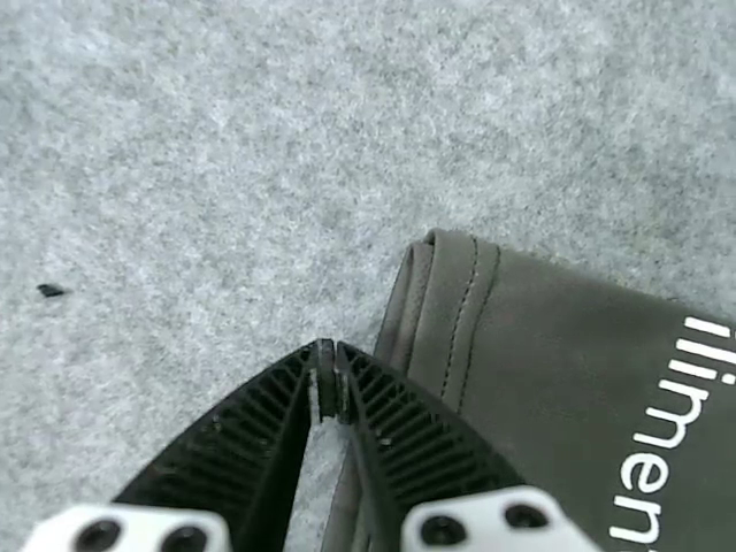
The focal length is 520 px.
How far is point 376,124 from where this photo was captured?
14.3cm

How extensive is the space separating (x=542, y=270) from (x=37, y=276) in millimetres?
136

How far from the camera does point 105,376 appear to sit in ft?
0.469

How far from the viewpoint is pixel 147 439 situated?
144 mm

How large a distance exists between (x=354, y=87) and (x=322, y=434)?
0.095m

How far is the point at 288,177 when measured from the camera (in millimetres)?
143

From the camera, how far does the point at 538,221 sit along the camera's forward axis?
146 millimetres

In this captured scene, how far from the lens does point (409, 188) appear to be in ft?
0.472

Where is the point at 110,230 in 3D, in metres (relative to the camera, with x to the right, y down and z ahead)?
(-0.066, -0.011, 0.142)

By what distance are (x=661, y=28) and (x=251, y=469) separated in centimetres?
15.5

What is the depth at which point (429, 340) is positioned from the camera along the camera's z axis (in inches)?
5.43

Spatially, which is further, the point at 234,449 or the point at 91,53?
the point at 91,53

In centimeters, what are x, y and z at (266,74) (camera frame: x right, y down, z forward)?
(-2.4, -5.3, 14.2)

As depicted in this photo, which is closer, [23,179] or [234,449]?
[234,449]

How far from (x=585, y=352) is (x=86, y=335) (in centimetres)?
13.5

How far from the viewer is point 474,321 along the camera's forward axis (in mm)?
139

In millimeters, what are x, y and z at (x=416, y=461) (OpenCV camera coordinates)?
(10, 32, 88)

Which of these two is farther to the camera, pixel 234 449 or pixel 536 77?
pixel 536 77

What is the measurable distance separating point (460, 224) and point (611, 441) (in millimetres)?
72

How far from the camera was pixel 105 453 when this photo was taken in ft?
0.471

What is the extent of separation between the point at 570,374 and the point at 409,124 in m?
0.081
